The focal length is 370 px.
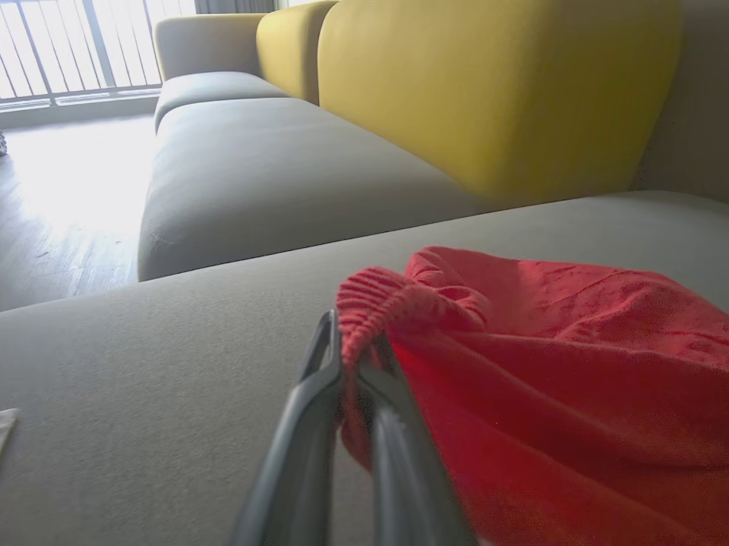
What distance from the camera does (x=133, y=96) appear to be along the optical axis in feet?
8.735

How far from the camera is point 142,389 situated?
23.7 cm

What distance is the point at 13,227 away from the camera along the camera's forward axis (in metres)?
1.207

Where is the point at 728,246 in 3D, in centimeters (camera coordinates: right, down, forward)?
(40.0, -2.9, 41.0)

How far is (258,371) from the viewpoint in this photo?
24.9cm

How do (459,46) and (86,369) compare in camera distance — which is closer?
(86,369)

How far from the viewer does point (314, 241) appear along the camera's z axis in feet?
1.853

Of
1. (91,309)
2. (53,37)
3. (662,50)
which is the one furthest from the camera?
(53,37)

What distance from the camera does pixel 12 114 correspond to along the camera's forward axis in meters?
2.367

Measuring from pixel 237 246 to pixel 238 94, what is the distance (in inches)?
44.32

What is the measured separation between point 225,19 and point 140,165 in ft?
3.344

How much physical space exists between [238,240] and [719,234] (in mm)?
608

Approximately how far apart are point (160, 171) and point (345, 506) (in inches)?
28.46

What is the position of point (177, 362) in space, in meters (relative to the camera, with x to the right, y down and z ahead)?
(-0.133, 0.064, 0.257)

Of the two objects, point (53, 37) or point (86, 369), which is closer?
point (86, 369)

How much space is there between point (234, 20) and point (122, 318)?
2336 mm

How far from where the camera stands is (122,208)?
4.344ft

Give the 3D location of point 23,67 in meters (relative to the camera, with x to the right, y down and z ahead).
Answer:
(-2.412, -1.457, 2.345)

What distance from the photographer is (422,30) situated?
738mm

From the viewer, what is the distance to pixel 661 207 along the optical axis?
0.519 m

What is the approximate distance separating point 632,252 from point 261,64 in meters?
2.227

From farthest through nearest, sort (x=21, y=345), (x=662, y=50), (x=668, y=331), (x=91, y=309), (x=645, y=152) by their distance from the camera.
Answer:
(x=645, y=152) > (x=662, y=50) > (x=91, y=309) > (x=21, y=345) > (x=668, y=331)

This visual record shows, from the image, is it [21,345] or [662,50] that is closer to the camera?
[21,345]
